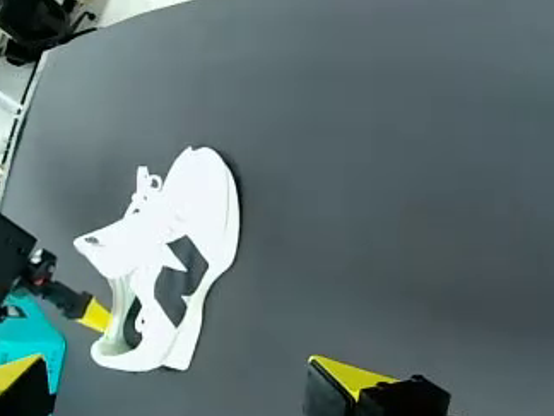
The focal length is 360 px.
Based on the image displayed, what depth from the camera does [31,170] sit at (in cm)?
78.6

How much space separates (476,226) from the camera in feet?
1.016

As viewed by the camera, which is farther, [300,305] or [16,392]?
[300,305]

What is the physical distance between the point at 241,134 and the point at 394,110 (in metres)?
0.198

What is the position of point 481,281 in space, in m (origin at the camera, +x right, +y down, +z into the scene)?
(0.197, 0.063, 0.296)

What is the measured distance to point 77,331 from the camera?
0.557 meters

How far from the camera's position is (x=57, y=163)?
2.335ft

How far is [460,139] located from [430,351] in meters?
0.203

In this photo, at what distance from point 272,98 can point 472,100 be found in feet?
0.813

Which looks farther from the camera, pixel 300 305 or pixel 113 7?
pixel 113 7

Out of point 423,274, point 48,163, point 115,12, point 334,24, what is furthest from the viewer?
point 115,12

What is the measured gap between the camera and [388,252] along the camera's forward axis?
1.138 feet

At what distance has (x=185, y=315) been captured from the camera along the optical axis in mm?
435

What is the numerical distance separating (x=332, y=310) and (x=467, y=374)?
0.519 feet

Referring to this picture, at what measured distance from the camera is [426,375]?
300mm

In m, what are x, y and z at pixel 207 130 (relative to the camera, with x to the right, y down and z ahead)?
(-0.094, -0.109, 0.495)

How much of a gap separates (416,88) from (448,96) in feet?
0.125

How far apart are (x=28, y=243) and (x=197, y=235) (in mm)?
215

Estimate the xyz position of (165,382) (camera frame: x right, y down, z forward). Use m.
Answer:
(-0.144, 0.242, 0.440)

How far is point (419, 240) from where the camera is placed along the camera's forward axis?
334mm

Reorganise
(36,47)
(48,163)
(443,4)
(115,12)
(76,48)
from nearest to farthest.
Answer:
(443,4), (48,163), (76,48), (36,47), (115,12)

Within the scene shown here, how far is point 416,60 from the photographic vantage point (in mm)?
366

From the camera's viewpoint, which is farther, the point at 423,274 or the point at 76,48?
the point at 76,48
